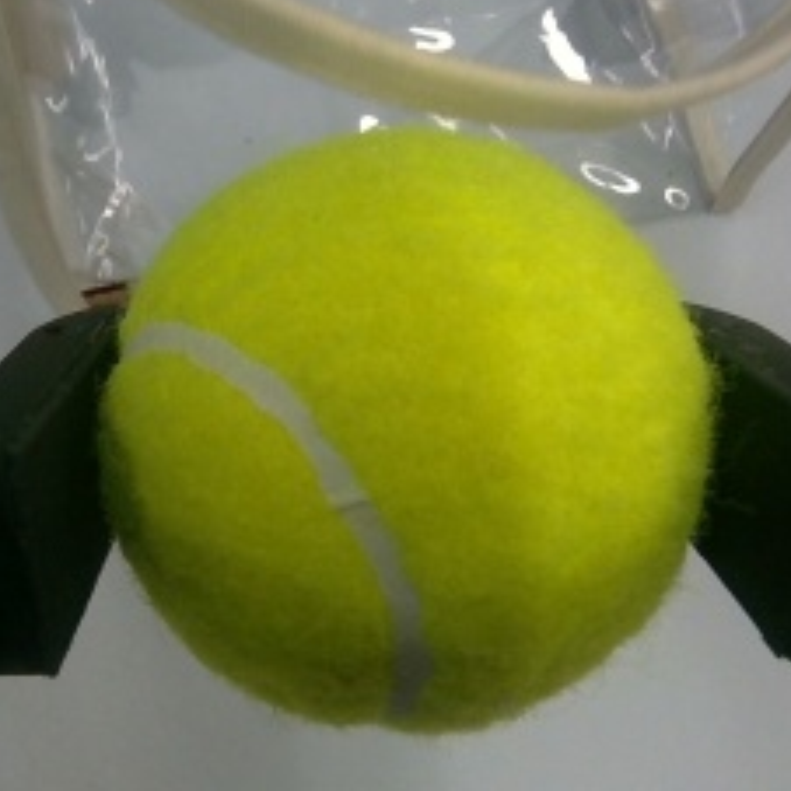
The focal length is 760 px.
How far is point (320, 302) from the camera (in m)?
0.07
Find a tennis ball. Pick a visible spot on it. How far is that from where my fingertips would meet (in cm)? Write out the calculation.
Where the fingertips would meet: pixel (394, 414), depth ~ 11.2 cm
Tennis ball: pixel (411, 390), depth ~ 7.0 cm
Ahead = object depth - fingertip depth = 7.0 - 11.2 = -4.2 cm
Right of the fingertips ~ -0.2 cm
Down from the fingertips ~ -0.5 cm
Distance = sqrt(ahead**2 + right**2 + down**2) = sqrt((-4.2)**2 + (-0.2)**2 + (-0.5)**2) = 4.2 cm
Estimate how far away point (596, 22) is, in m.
0.30
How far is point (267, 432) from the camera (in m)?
0.07
